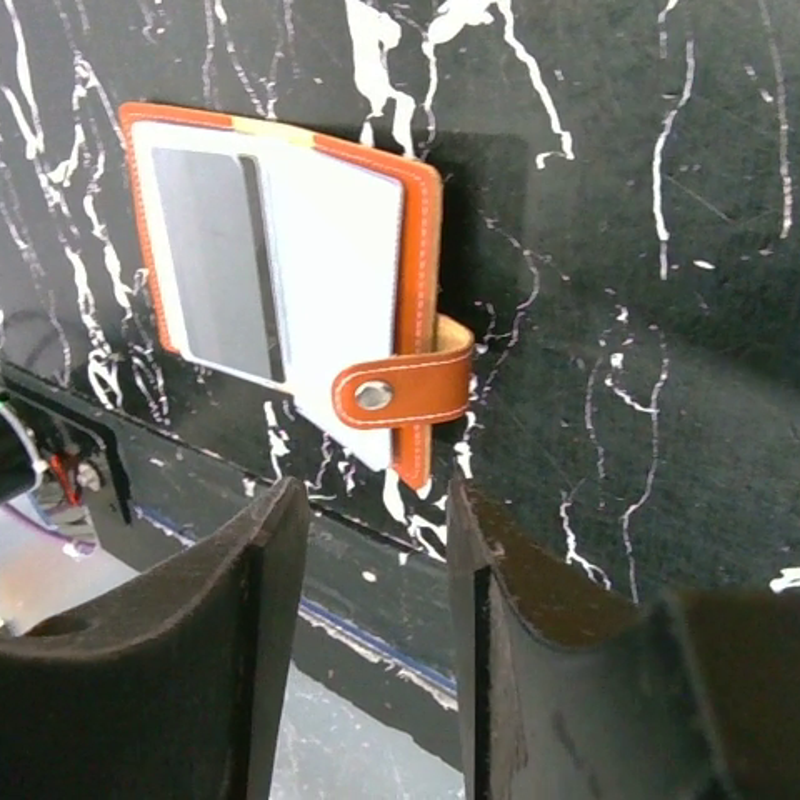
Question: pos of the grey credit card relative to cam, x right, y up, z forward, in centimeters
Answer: (-7.0, 7.9, 25.2)

